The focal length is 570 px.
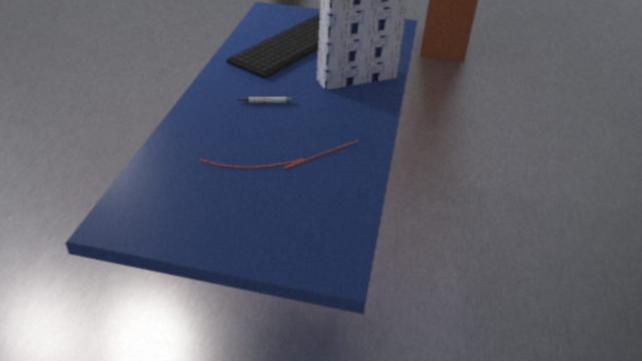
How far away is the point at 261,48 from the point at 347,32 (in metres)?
0.290

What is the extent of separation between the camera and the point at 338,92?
135.9 centimetres

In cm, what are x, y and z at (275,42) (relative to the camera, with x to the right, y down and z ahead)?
(-12.1, -36.6, 151.6)

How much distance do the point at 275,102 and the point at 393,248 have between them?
0.831 meters

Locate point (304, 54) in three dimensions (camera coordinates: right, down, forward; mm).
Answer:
(-42, -329, 1484)

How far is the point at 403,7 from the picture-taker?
1.311 m

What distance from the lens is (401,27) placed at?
1343 mm

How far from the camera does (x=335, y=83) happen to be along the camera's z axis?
136.5 cm

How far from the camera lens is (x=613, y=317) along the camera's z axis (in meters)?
1.763

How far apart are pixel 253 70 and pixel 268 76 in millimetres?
41

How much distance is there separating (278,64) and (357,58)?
207mm

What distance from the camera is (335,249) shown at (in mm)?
954

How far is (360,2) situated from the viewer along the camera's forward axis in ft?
4.134

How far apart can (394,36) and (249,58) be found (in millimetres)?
367

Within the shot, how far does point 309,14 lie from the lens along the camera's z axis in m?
1.715

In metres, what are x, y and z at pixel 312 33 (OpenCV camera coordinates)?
(-0.022, -0.403, 1.570)

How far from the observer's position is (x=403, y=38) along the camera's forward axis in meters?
1.608
